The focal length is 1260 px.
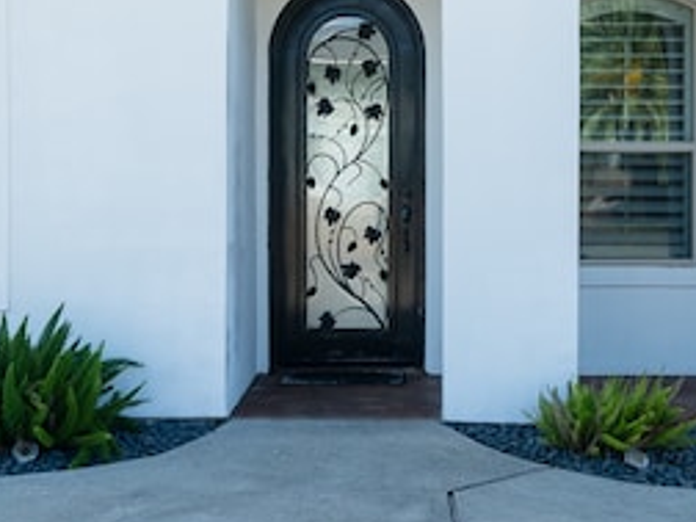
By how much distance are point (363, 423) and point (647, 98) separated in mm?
3043

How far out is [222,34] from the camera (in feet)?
23.7

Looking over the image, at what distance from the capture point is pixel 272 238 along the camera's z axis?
8516mm

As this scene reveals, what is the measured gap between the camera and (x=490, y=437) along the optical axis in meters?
7.19

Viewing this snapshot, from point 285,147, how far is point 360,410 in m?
1.88

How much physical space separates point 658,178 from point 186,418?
3575 mm

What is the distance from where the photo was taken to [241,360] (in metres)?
8.01

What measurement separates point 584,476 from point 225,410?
2.17m

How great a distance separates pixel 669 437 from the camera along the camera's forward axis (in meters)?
6.81

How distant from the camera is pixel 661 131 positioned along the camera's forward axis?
8552mm

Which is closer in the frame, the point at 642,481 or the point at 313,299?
the point at 642,481

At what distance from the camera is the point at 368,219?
8618mm

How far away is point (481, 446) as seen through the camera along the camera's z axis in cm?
705

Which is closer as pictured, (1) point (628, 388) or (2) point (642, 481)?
(2) point (642, 481)

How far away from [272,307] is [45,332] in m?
1.98

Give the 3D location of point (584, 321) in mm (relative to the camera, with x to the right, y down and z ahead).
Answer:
(1603, 405, 8646)

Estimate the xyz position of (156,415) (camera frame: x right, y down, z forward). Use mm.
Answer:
(-1127, 900, 7506)

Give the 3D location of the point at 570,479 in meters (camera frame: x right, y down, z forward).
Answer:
(1.12, 1.09, 6.49)

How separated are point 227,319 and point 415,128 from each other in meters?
1.97

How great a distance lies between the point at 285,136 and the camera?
8.49m
